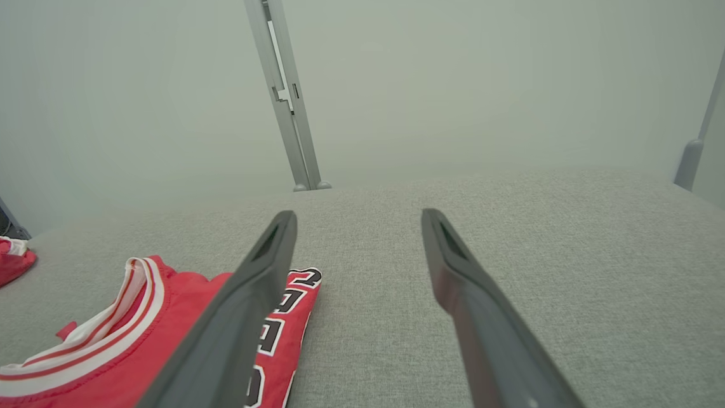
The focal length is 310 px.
* **point 327,8 depth (centimeters):** 65.3
* **the garment at pixel 131,342 z distance from camera (centimeters):** 23.2
* **range the garment at pixel 131,342 to point 574,332 (centimeters):** 32.9
* **point 571,142 depth (centimeters):** 77.3
* **point 574,332 distance from viewpoint (centimeters):** 22.9
